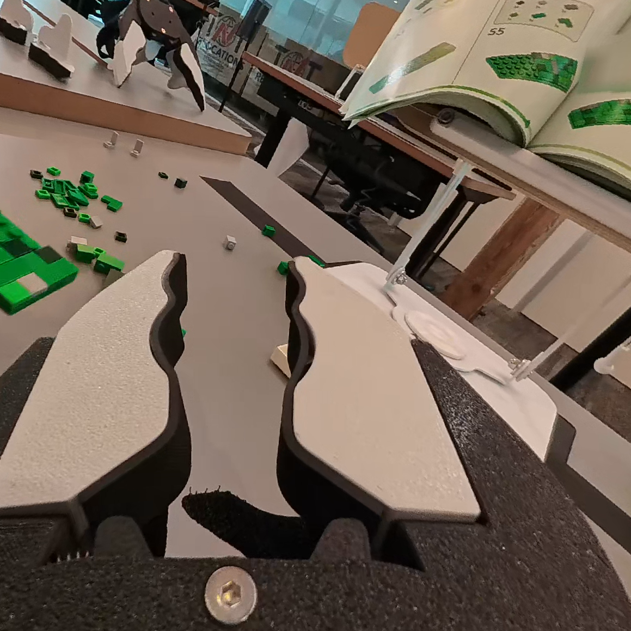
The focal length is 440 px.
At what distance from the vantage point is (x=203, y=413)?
0.699 feet

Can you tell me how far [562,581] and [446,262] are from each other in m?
3.996

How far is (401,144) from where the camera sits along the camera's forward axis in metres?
1.626

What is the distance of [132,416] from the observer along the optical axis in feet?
0.235

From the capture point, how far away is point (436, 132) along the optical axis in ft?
1.234

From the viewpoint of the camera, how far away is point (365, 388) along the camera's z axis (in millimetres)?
85

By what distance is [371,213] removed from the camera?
12.992 feet

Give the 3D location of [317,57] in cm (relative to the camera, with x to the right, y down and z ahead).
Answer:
(-2.4, -261.0, 434.4)

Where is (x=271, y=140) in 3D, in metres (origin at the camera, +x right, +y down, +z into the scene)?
(-0.257, -0.966, 2.332)

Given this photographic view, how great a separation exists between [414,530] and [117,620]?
0.039 meters

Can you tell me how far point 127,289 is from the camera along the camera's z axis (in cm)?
10.1

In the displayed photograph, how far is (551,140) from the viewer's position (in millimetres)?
331

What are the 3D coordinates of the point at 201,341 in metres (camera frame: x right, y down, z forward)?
(-0.070, 0.014, 0.254)

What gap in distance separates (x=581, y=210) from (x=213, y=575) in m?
0.360

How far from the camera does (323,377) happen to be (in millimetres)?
86

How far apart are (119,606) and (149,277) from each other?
76 mm
